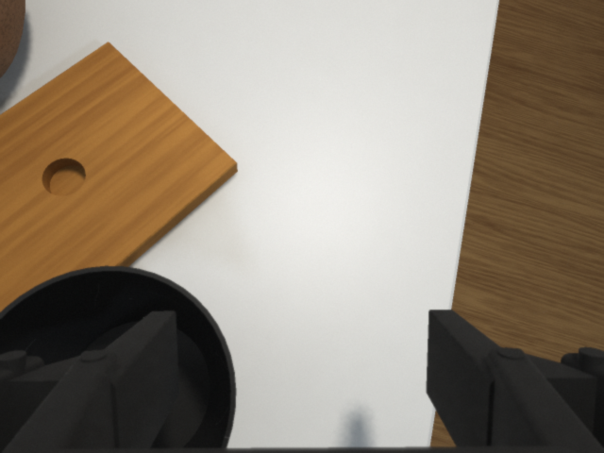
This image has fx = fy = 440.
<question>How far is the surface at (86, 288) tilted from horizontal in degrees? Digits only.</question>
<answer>82</answer>
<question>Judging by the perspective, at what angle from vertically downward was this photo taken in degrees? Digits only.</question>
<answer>18</answer>
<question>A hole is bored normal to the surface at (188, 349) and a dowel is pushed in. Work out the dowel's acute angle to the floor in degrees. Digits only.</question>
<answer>90</answer>
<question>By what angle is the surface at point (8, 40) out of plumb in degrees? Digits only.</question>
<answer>21</answer>
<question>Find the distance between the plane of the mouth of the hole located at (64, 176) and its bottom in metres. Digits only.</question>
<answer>0.007</answer>
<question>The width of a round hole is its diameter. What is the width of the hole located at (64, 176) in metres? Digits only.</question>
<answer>0.016</answer>
